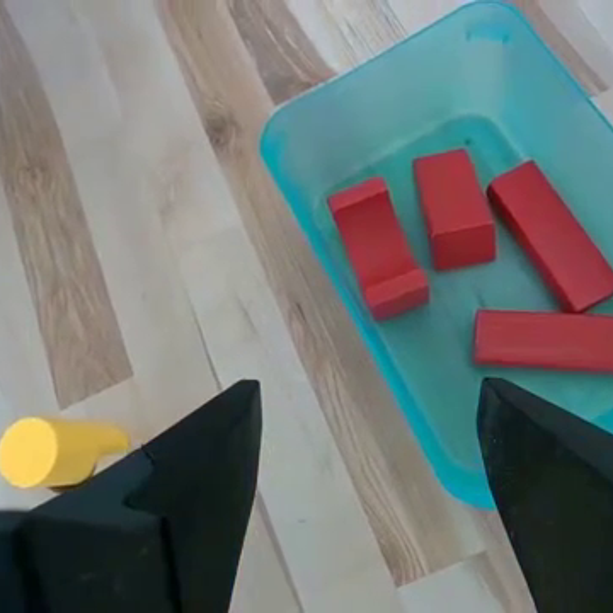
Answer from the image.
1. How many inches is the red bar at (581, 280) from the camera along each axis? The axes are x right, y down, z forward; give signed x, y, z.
(4.6, -0.5, 9.7)
